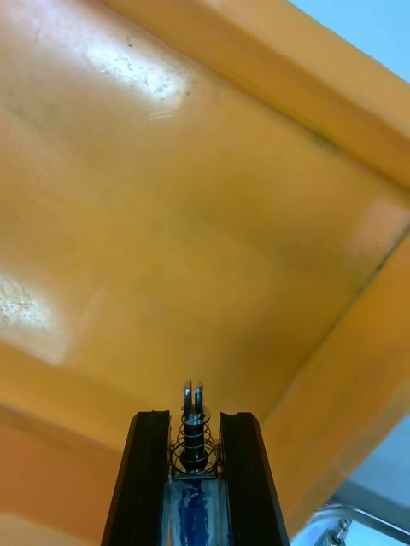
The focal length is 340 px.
So which is further, the point at 32,382 or the point at 224,158?
the point at 32,382
distance from camera to the point at 314,372?
23.1 cm
The point at 345,402 or the point at 101,362: which one is nearer the camera?
the point at 345,402
Quick check: how far is the point at 32,382 from the point at 339,325?
22.4 cm
Find the depth of the point at 38,233.
20.9 cm
What depth does the camera see the point at 339,325 at?
22.9 cm
Compute the norm of the vector from the point at 38,233 to the point at 314,372.
20.4 cm
Using depth, how far is the point at 101,362 from the point at 224,158?
16.2 cm
